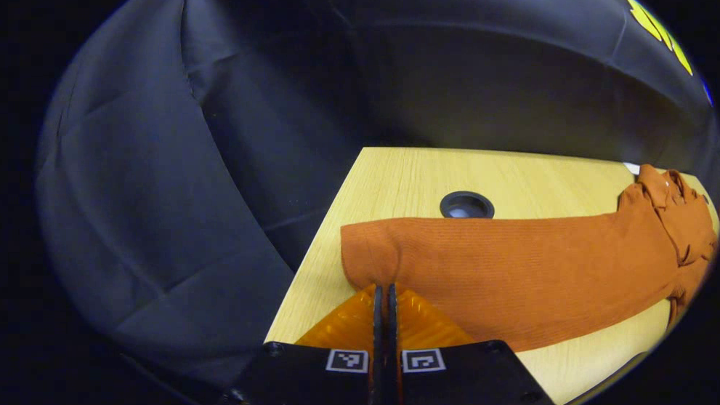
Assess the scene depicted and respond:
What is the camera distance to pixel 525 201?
194 millimetres

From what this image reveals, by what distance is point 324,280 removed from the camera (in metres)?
0.157

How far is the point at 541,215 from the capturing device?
175 mm

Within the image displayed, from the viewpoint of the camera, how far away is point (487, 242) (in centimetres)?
16.0

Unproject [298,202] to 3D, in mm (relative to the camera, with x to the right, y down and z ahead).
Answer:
(-107, 1, 396)

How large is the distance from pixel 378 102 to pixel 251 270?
13.85 inches

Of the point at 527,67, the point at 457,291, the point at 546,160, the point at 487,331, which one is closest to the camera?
the point at 487,331

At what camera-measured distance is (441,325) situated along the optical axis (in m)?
0.089

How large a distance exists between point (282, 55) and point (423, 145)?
0.777ft

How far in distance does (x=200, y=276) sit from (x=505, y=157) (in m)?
0.483

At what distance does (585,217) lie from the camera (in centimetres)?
15.1

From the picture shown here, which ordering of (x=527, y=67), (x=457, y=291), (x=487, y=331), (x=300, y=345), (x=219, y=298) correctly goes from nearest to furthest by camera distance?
(x=300, y=345) < (x=487, y=331) < (x=457, y=291) < (x=527, y=67) < (x=219, y=298)

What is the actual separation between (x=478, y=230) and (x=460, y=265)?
41mm

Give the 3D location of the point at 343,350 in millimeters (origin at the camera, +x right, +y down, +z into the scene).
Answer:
(-8, 61, 69)

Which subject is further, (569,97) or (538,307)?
(569,97)

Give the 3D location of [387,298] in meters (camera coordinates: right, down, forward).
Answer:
(0.015, 0.064, 0.124)

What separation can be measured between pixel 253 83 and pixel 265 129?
0.077 meters

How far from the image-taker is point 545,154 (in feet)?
0.838

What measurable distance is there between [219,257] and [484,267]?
0.346 meters

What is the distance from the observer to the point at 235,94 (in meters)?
0.253

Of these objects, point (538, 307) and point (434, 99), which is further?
point (434, 99)

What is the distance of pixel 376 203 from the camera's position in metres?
0.214
